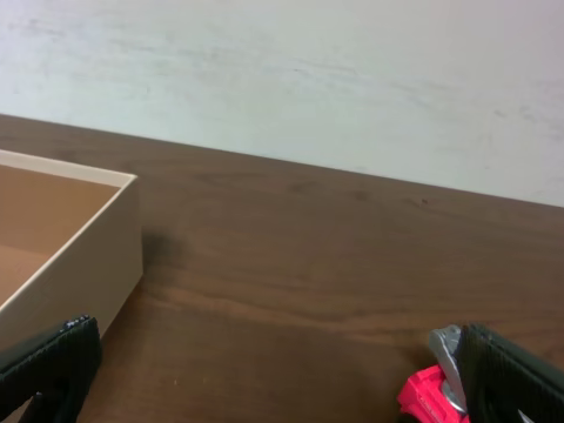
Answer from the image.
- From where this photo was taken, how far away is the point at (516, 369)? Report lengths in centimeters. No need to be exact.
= 7
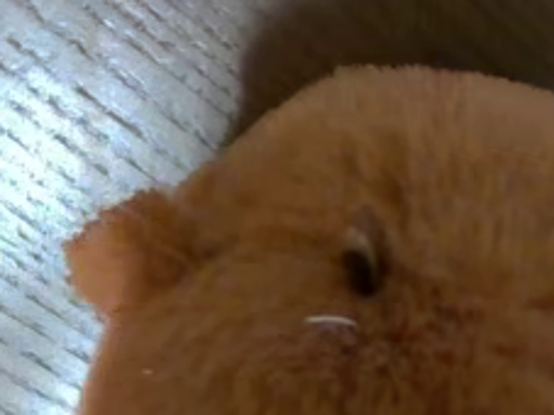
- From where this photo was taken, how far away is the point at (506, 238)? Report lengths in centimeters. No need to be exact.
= 8
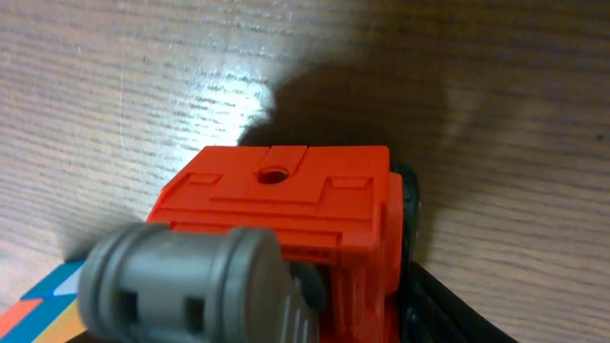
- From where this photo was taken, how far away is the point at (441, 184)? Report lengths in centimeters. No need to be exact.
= 10
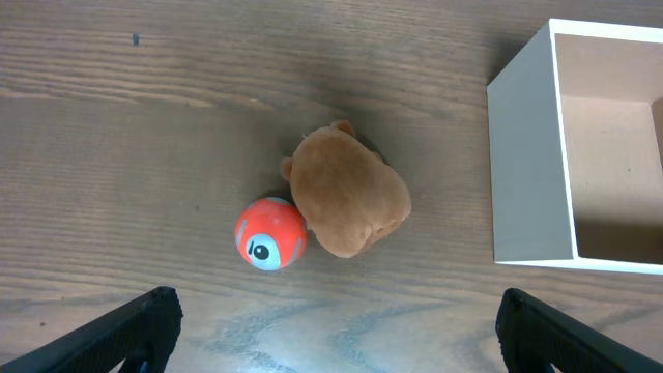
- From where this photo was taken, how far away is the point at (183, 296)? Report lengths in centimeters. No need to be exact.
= 29
